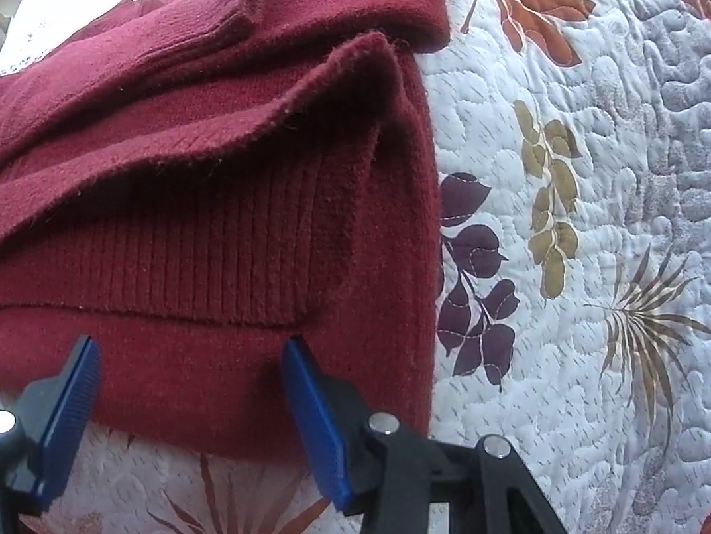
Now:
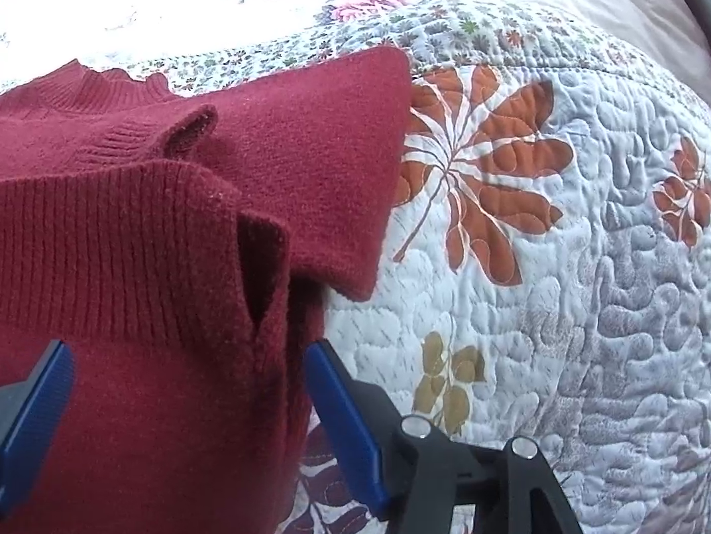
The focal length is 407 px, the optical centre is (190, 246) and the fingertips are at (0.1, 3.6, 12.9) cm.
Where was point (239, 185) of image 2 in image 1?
out of view
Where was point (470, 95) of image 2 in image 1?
out of view
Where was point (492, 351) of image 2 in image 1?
[578, 127]
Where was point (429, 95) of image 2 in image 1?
out of view
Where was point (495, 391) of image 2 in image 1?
[593, 168]
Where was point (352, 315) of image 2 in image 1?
[441, 76]
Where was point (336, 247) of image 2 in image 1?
out of view
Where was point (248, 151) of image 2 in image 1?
out of view
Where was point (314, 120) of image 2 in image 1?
out of view
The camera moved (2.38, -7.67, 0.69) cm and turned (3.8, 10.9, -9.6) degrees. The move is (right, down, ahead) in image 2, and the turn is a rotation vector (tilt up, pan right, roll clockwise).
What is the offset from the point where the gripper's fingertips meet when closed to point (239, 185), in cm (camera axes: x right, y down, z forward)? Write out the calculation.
Match in image 1: out of view, so can't triangulate
Depth by eye: about 17.0 cm
Right of the camera = (x - centre x) * depth / focal length = (239 - 190) * 17.0 / 407 = 2.0 cm
Down from the camera = (y - centre y) * depth / focal length = (185 - 246) * 17.0 / 407 = -2.5 cm
Offset = (right, down, depth) - fingertips = (2.0, -2.5, 17.0) - (0.1, 3.6, 12.9) = (1.9, -6.1, 4.1) cm
Would the fingertips close on that exact spot? no
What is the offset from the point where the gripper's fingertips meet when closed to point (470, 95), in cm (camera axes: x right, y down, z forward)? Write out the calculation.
Match in image 1: out of view, so can't triangulate
Depth by eye: about 18.5 cm
Right of the camera: about 16.5 cm
Down from the camera: about -8.9 cm
Offset = (right, down, depth) - fingertips = (16.5, -8.9, 18.5) - (0.1, 3.6, 12.9) = (16.4, -12.5, 5.6) cm
Would the fingertips close on that exact spot? no
